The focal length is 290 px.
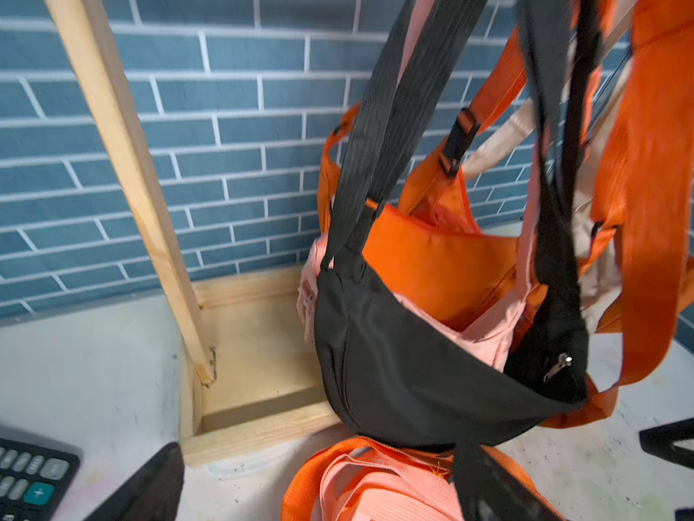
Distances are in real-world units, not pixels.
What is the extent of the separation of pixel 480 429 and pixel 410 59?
1.052ft

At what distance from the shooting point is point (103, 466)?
29.2 cm

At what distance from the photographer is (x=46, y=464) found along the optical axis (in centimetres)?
27.2

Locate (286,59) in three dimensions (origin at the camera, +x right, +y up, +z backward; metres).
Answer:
(-0.079, 0.236, -0.379)

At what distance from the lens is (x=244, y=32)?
34.5cm

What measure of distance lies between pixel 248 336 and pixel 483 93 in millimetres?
413

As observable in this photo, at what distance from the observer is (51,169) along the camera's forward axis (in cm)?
33.5

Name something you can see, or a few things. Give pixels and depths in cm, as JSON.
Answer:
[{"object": "black bag", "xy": [407, 374], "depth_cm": 28.3}]

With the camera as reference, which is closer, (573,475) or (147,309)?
(573,475)

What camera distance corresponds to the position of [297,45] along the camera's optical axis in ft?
1.232

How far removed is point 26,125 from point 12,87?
3.6 cm

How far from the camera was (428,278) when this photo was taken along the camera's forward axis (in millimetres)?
409

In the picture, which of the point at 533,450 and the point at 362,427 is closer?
the point at 362,427

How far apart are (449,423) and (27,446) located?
462 mm

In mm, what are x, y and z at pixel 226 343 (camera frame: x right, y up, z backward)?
(-181, -117, -414)

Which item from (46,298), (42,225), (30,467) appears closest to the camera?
(30,467)

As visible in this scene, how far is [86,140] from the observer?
334 mm

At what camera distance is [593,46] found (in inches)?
8.59
